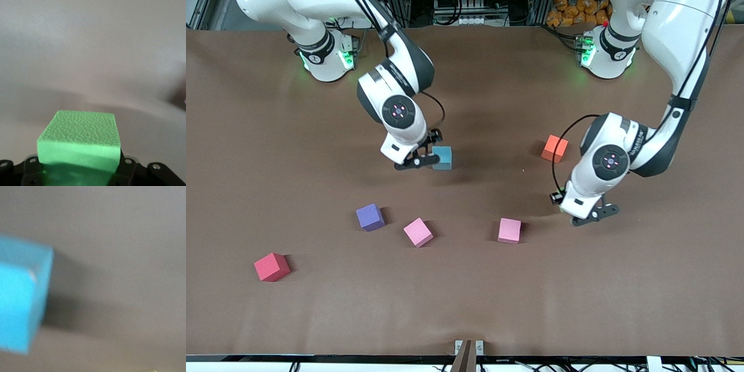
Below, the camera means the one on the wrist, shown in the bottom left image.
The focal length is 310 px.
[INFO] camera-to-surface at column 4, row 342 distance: 7.7 inches
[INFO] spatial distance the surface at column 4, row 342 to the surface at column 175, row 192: 6.2 inches
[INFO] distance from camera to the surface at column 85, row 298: 9.9 inches
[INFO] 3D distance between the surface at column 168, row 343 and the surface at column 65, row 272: 4.3 inches
